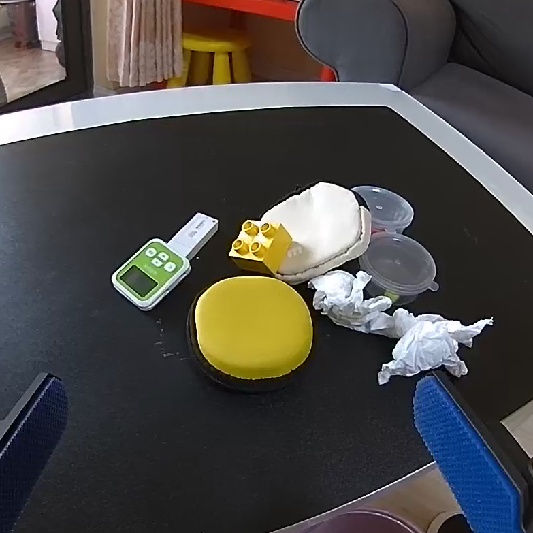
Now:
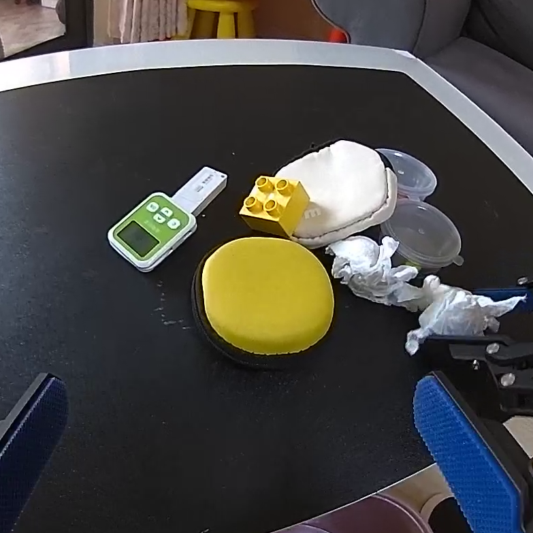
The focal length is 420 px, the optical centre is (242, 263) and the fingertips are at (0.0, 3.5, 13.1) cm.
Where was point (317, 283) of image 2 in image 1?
[298, 315]
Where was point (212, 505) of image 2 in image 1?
[205, 512]
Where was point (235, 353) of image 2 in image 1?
[225, 379]
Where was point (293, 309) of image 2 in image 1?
[277, 338]
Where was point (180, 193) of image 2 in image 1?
[175, 239]
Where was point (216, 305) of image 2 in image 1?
[208, 338]
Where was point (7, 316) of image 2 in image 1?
[24, 352]
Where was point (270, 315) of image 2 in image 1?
[256, 344]
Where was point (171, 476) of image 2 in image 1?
[170, 487]
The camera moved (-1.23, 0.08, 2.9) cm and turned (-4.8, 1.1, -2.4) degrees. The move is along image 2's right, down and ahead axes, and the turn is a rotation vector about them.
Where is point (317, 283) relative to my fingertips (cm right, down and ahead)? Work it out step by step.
Match in image 1: (298, 315)
Lens distortion: small
With the camera's turn undone = (298, 315) rotated by (4.8, -1.1, 2.4) degrees = (288, 282)
Shift in x = 288 - 317 = -29 px
Pixels from centre = 288 - 242 = 46 px
Depth = (focal length * move right - pixels from centre * move ahead) / shift = (420 * (-1.23) - 46 * 2.9) / (-29) = (-516.6 - 133.4) / (-29) = -650 / (-29) = 22.4 cm
Right of the camera = (x - centre x) * depth / focal length = (317 - 242) * 22.4 / 420 = 4.0 cm
Down from the camera = (y - centre y) * depth / focal length = (283 - 263) * 22.4 / 420 = 1.1 cm
From the fingertips = (right, down, depth) - fingertips = (4.0, 1.1, 22.4) - (0.0, 3.5, 13.1) = (4.0, -2.4, 9.3) cm
Between the fingers? no
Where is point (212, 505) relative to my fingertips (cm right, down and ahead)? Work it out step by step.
Match in image 1: (205, 512)
Lens distortion: too large to triangulate
Depth by eye ~ 16.4 cm
Right of the camera ~ -1.4 cm
Down from the camera ~ 10.8 cm
From the fingertips = (right, down, depth) - fingertips = (-1.4, 10.8, 16.4) - (0.0, 3.5, 13.1) = (-1.4, 7.3, 3.3) cm
Between the fingers? no
